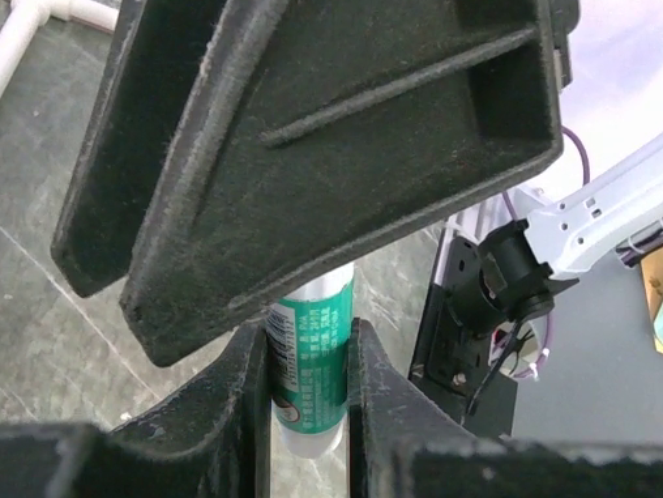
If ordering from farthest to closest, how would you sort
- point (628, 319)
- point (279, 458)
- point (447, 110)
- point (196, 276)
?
point (628, 319) → point (279, 458) → point (447, 110) → point (196, 276)

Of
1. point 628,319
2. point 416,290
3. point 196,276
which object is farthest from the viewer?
point 628,319

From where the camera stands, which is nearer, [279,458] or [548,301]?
[279,458]

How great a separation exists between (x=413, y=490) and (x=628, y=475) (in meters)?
0.014

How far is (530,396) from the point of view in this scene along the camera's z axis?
0.614 metres

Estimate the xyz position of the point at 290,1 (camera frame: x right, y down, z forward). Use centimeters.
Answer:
(-0.6, -3.4, 7.9)

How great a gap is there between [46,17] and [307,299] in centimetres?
60.2

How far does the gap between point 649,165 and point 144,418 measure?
454 millimetres

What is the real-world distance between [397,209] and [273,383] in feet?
0.184

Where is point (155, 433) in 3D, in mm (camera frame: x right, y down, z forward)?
(-23, 24, 74)

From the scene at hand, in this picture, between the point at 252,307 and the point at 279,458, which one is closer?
the point at 252,307

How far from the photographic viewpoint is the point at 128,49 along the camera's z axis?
0.112m

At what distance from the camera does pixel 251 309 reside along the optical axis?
8.6 cm

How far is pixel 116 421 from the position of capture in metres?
0.429

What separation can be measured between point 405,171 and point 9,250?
0.454 m

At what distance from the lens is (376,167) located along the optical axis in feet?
0.316

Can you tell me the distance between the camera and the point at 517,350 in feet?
2.072

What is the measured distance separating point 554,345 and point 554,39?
63.1 cm

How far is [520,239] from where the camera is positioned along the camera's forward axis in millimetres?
518

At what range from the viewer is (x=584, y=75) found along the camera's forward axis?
27.12 inches

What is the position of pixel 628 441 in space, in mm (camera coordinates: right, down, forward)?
(347, 224, 643)

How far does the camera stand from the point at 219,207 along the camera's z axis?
0.079 metres

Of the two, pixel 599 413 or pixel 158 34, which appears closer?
pixel 158 34
